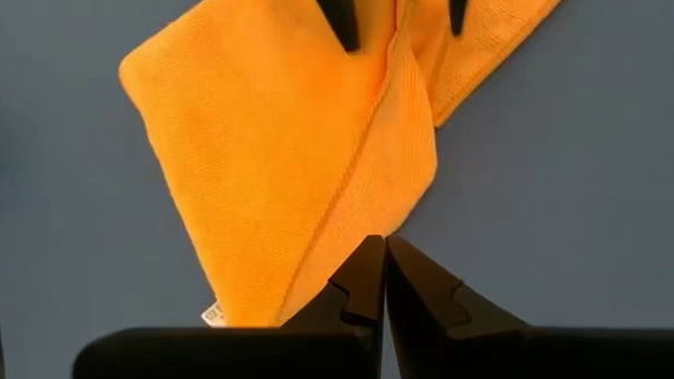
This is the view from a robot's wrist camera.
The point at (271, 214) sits 21.4 cm from the camera.
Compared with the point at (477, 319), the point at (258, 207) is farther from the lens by 15.8 cm.
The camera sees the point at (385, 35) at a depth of 18.7 cm.
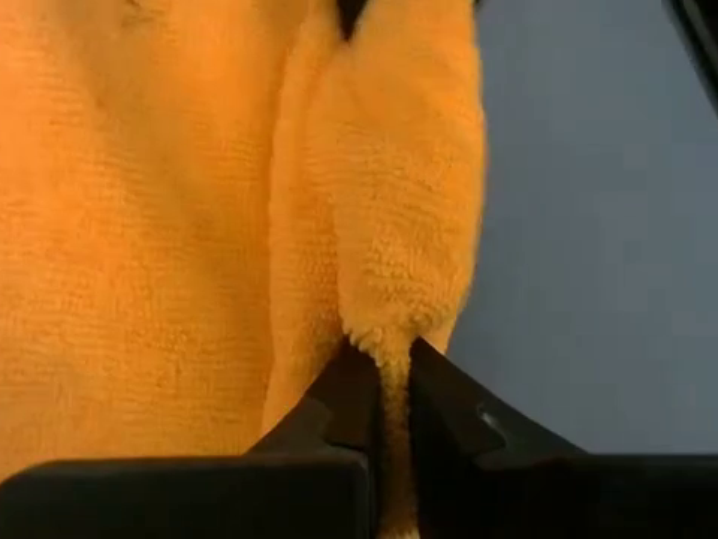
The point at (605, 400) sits 13.9 cm from the camera.
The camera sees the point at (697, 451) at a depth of 15.3 cm.
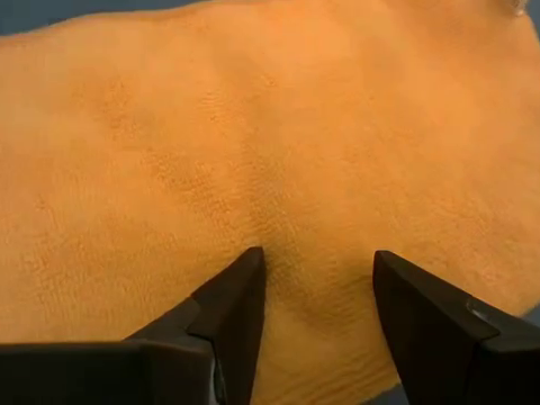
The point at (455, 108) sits 14.5 cm from the camera.
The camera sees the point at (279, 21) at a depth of 15.4 cm.
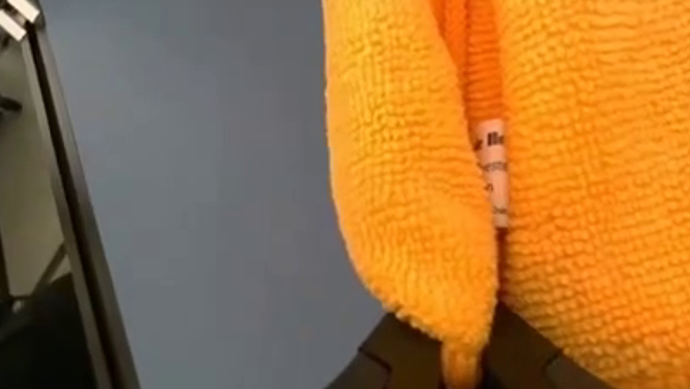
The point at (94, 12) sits 22.6 cm from the camera.
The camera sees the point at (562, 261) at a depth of 9.1 cm.
